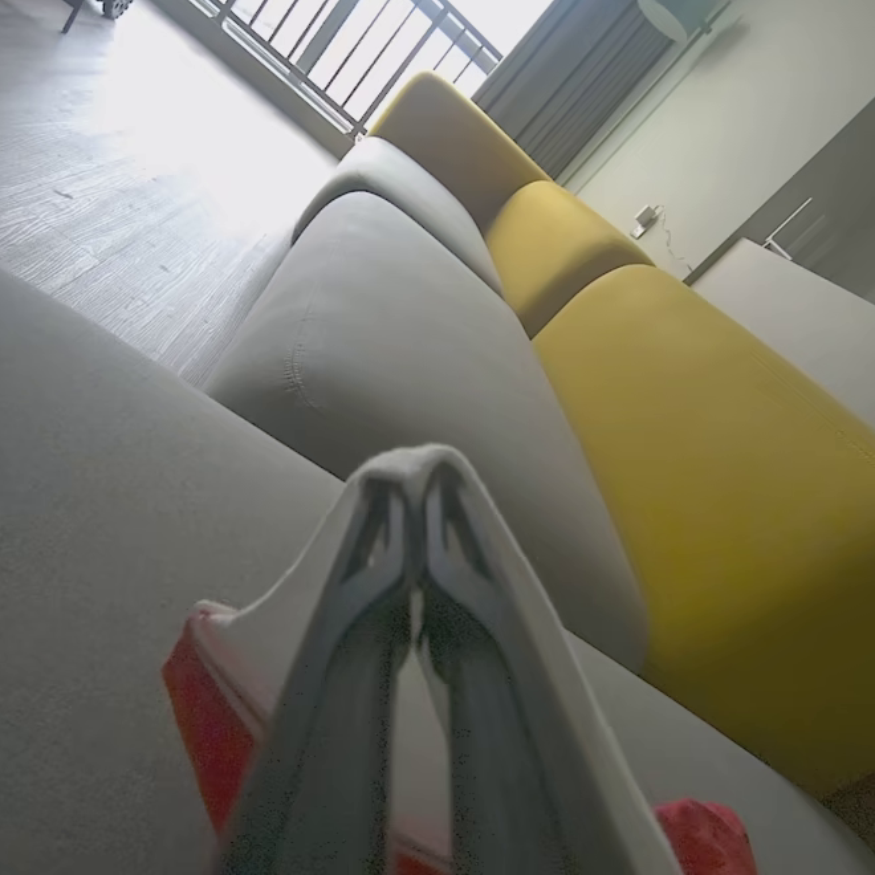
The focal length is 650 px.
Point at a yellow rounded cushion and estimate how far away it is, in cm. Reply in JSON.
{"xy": [838, 598], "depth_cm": 69.4}
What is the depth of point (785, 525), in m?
0.767
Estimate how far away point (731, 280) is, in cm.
171.4
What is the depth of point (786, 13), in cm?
239.7
